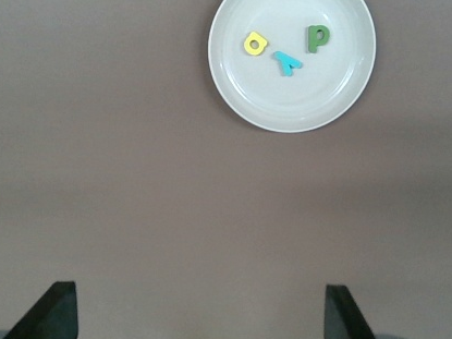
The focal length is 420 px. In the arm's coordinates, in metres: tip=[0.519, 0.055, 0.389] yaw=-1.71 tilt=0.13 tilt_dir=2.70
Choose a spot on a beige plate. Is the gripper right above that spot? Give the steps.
Beige plate: pixel (292, 94)
Going straight down, the gripper lands at: (232, 114)
Error right in the picture ≈ 0.076 m
Error up in the picture ≈ 0.025 m
Picture right, in the arm's axes = (cos(yaw), sin(yaw)) = (cos(-1.71), sin(-1.71)) = (-0.139, -0.990)
Picture up, in the arm's axes = (-sin(yaw), cos(yaw)) = (0.990, -0.139)
Move = error right × picture right + error up × picture up = 0.076 × (-0.139, -0.990) + 0.025 × (0.990, -0.139) = (0.014, -0.079) m
New position = tip + move = (0.519, 0.055) + (0.014, -0.079) = (0.533, -0.024) m
Length of the move = √(0.014² + (-0.079)²) = 0.080 m
Lined up (within 0.02 m)? 0.080 ≥ 0.02, so no
